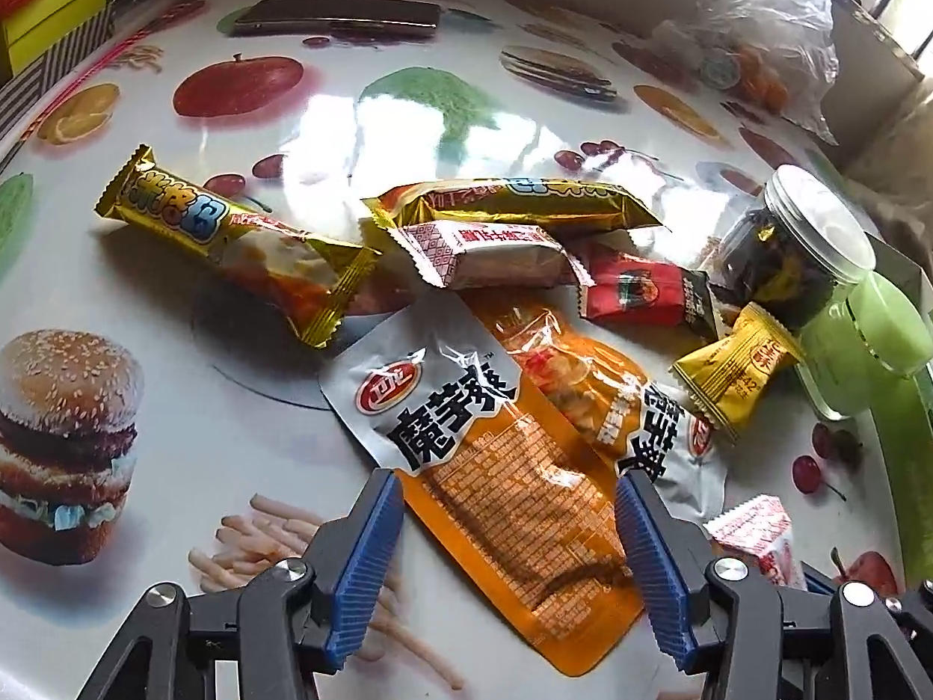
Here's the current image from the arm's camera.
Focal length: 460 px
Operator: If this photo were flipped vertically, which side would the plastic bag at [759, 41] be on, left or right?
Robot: Right.
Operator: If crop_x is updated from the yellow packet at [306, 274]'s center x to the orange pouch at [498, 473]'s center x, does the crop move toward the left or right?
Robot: Right.
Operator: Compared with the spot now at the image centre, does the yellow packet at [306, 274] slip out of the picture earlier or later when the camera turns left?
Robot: Later.
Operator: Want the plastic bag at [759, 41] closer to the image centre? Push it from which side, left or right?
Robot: Right.
